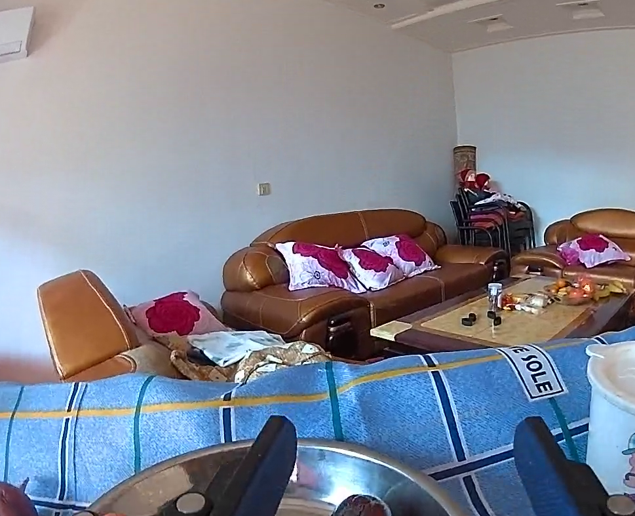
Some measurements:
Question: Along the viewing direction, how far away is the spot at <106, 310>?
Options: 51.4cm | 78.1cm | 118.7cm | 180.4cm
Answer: 118.7cm

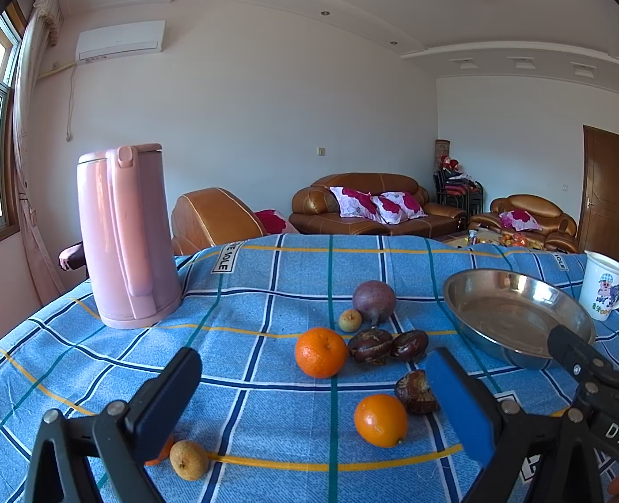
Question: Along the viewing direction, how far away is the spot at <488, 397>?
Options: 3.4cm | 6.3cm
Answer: 6.3cm

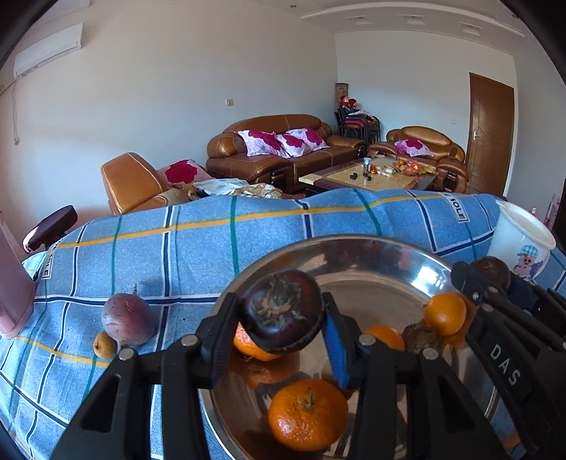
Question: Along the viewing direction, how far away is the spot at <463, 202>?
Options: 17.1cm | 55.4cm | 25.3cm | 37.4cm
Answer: 25.3cm

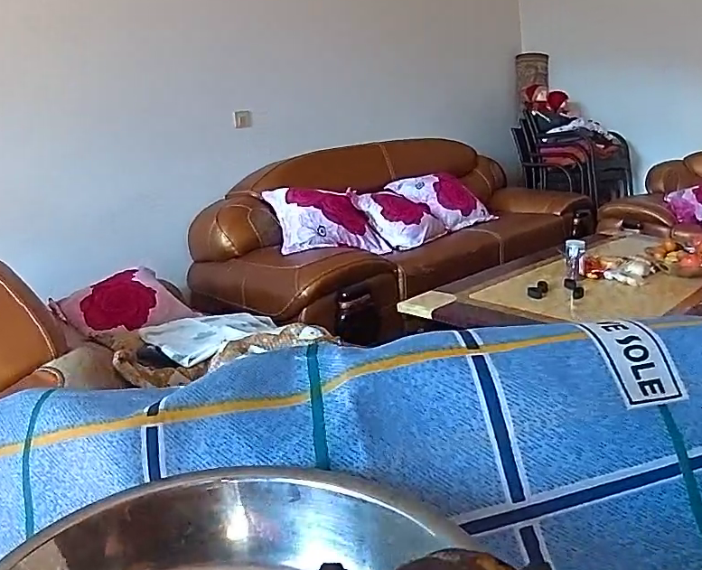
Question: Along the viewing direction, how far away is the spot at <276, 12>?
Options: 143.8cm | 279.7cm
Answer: 279.7cm

